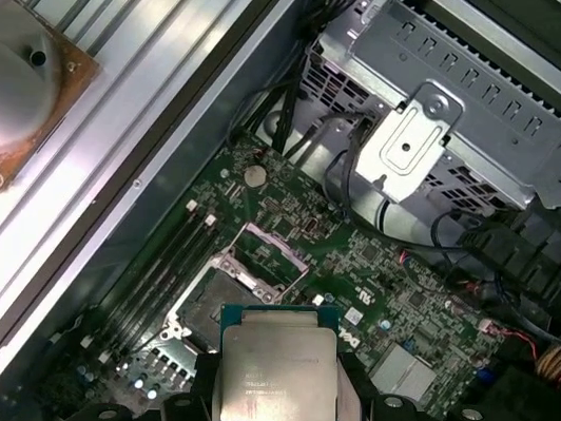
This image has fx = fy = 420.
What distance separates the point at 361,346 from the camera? 0.376 meters
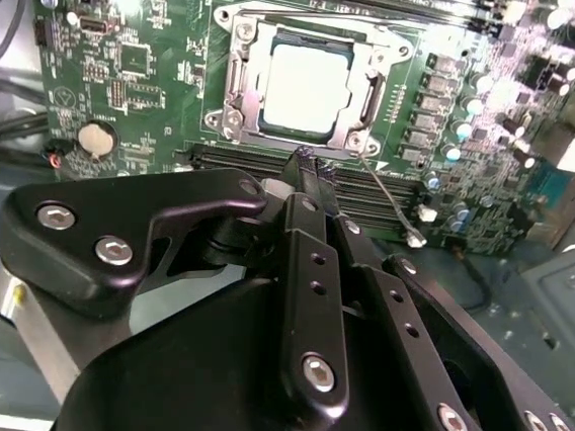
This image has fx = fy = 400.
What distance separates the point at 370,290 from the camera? 0.094 meters
